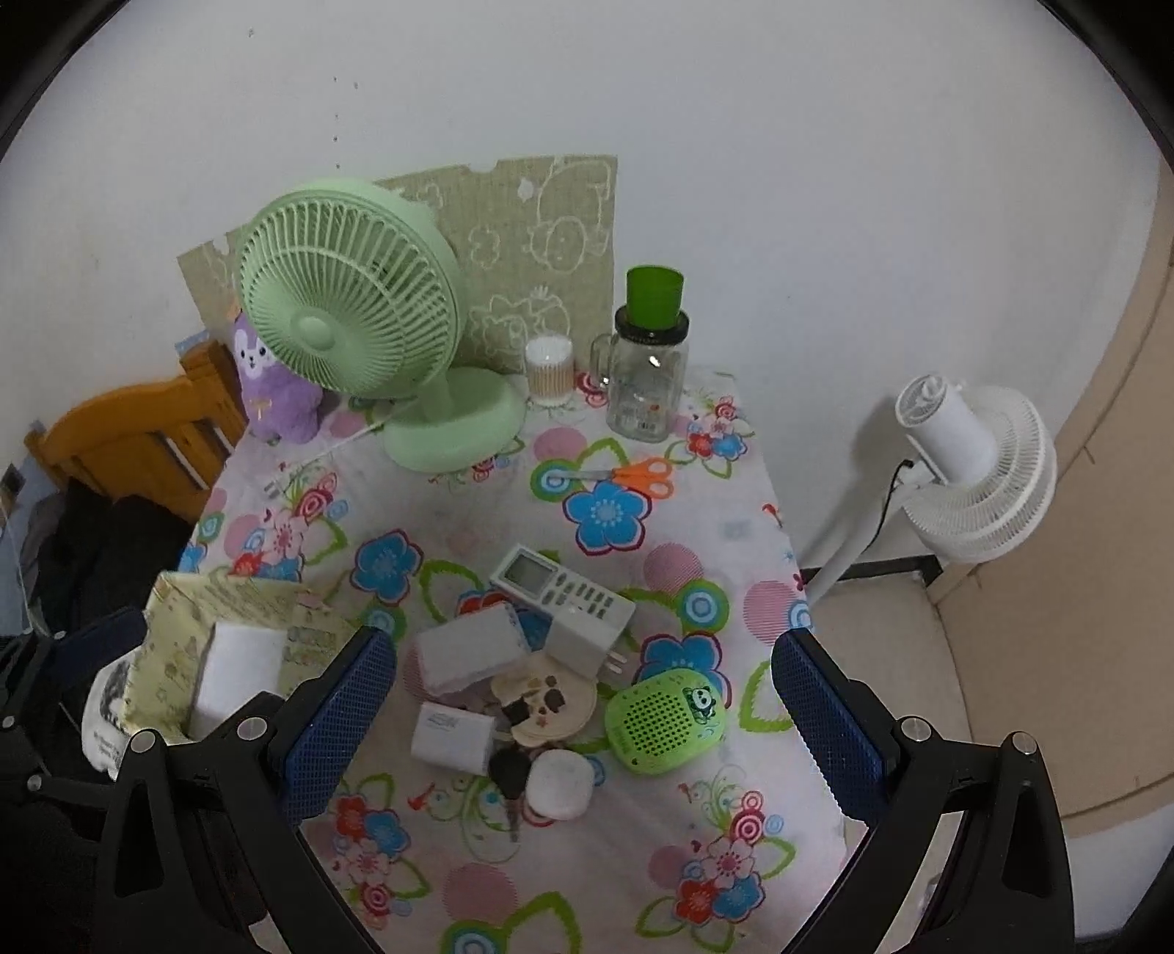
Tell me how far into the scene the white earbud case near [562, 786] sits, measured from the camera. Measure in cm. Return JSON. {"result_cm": 26.9}
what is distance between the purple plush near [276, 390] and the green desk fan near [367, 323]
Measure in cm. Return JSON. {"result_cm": 28.6}
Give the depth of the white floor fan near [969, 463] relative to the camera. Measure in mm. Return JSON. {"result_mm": 449}
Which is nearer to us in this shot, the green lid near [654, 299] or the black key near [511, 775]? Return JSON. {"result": "black key"}
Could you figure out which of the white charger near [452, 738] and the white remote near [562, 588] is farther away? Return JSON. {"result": "white remote"}
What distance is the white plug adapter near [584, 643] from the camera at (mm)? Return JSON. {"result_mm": 313}
